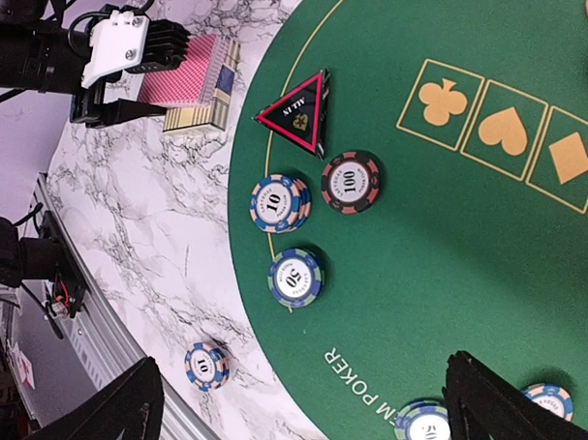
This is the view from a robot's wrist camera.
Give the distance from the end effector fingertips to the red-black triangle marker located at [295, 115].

184 millimetres

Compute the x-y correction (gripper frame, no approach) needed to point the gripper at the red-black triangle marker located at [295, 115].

5 millimetres left, then 47 millimetres up

